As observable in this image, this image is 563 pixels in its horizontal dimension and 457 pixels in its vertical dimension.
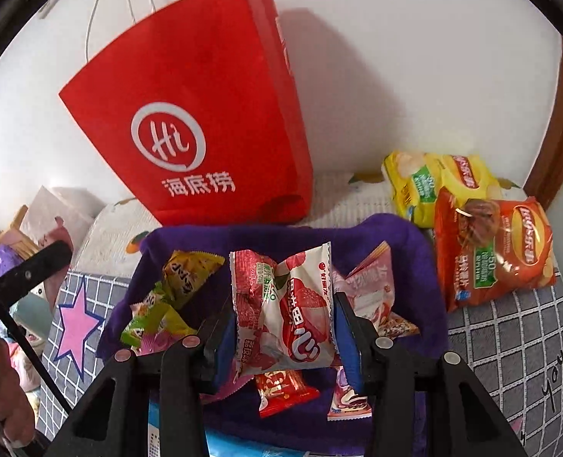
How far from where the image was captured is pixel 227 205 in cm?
26.6

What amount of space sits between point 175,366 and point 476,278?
0.242m

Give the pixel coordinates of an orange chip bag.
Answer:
(494, 252)

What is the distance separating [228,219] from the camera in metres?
0.286

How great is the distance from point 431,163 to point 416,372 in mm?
252

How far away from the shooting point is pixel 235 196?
252mm

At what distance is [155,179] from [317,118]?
219 mm

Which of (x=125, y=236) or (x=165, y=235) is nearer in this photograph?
(x=165, y=235)

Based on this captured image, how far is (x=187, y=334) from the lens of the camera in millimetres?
179

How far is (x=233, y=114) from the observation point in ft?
0.559

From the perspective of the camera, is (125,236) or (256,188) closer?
(256,188)

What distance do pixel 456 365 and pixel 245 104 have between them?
200 millimetres

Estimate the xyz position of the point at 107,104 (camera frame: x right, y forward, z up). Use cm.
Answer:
(-16.5, 15.5, 12.0)

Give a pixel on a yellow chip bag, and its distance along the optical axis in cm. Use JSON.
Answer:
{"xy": [433, 183], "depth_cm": 22.0}

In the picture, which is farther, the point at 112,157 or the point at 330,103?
the point at 330,103

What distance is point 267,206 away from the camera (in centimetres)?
26.0

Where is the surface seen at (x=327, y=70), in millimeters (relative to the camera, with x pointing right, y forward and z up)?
(53, 233, 191)

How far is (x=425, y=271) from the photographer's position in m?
0.179

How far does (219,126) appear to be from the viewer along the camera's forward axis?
18.1 cm
